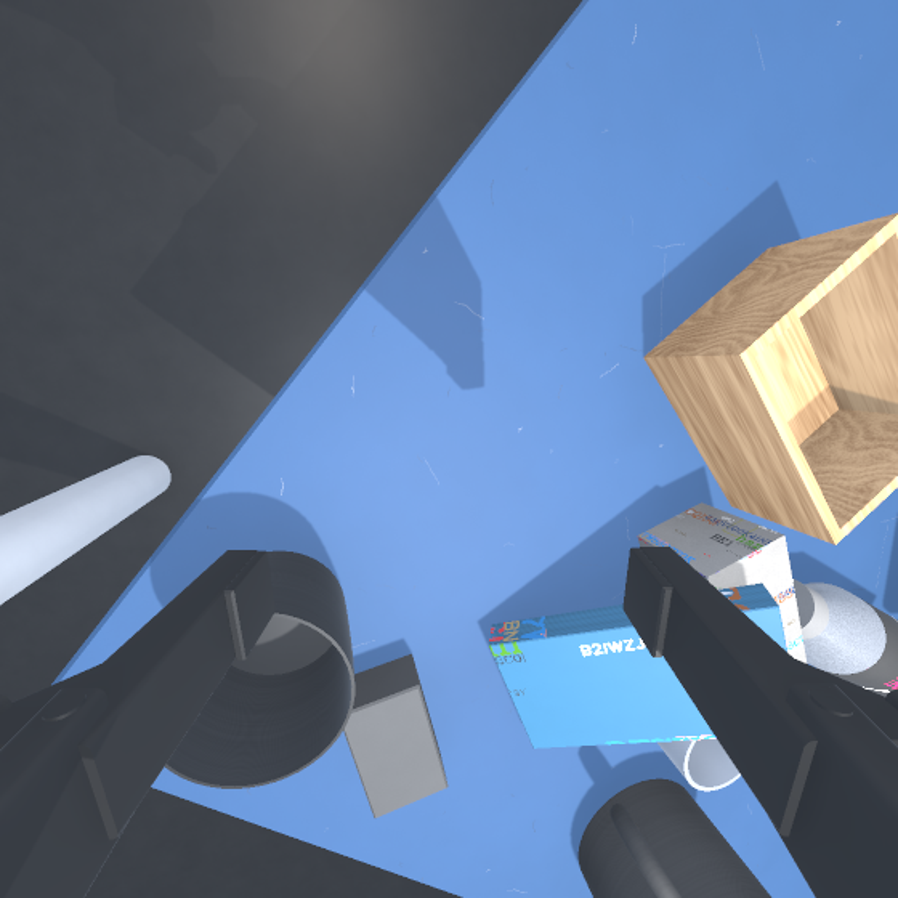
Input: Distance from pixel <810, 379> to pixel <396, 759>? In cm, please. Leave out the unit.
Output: 29
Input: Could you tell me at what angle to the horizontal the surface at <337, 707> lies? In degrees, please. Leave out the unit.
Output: 88
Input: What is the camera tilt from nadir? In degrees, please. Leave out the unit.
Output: 18
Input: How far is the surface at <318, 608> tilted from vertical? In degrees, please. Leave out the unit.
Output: 2
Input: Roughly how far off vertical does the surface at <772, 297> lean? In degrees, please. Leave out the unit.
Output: 0
